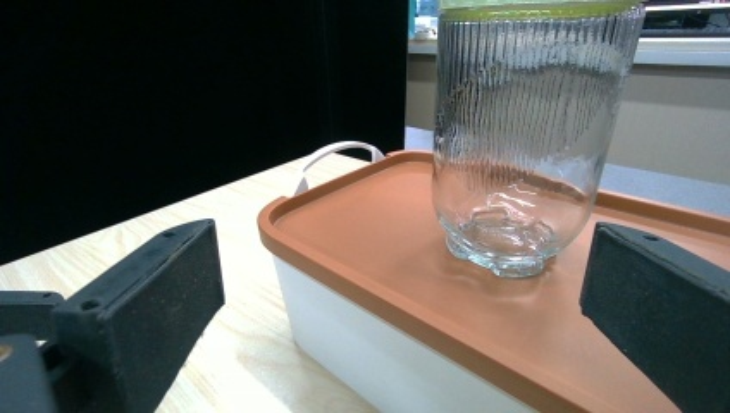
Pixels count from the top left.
What's the camera depth reading for the jar at (517, 155)? Round it. Tell me briefly.
It's 15 cm away.
What distance is the point at (288, 272) from the camera at? Round it. Tell me briefly.
It's 23 cm away.
Between the point at (219, 234) and the point at (624, 265), which is at greater depth? Tell me briefly.
I'd go with the point at (219, 234).
Find the distance between the point at (457, 360) and the jar at (517, 155). Round it. Tell me briefly.
9 cm or so.
